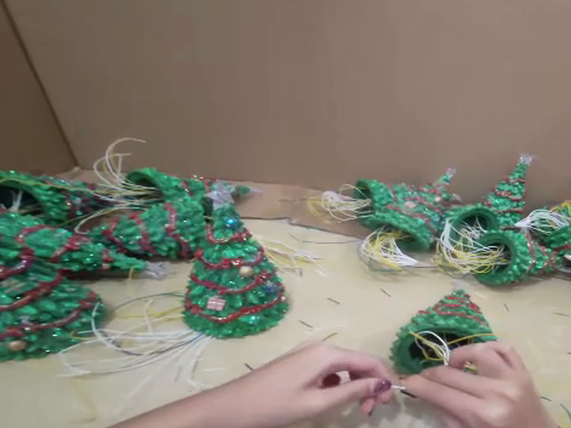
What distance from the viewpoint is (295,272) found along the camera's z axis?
51.4 cm

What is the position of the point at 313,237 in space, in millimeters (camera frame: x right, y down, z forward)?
(41, 46, 591)

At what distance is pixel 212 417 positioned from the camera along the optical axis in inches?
9.04

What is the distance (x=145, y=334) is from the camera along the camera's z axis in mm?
418

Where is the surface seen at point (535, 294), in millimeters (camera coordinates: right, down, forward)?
(339, 143, 449)

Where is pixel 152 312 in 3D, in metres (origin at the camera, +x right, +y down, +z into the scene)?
(-0.131, 0.138, 0.448)

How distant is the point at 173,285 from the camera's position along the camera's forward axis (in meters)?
0.490

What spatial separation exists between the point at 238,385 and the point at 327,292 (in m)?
0.241

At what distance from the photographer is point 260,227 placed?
636 mm

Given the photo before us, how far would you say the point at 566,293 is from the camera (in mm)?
449

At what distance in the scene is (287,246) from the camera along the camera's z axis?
57.0 cm

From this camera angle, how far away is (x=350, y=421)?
0.962 feet

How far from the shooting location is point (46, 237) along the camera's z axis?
1.602 ft
